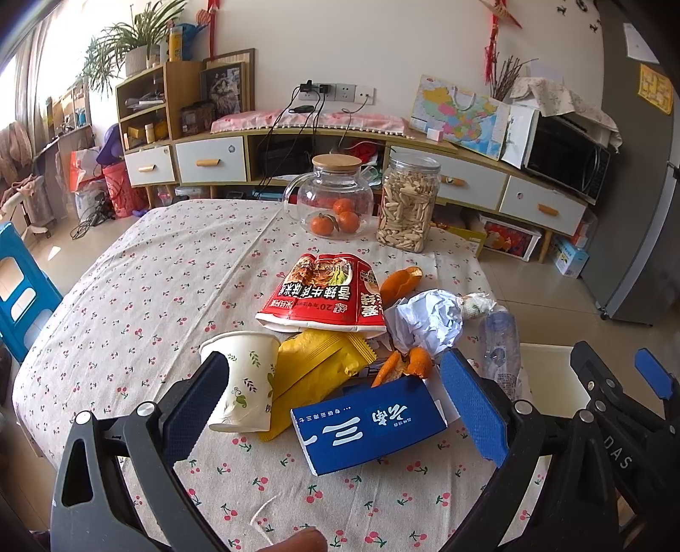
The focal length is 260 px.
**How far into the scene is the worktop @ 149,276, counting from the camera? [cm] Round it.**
About 35 centimeters from the camera.

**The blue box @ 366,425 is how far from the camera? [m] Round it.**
About 0.17 meters.

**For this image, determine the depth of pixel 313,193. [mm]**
416 millimeters or so.

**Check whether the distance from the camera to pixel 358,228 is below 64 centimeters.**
Yes.

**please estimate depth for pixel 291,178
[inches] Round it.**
About 38 inches.

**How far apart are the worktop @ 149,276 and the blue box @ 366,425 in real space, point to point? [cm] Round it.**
Approximately 39 centimeters.

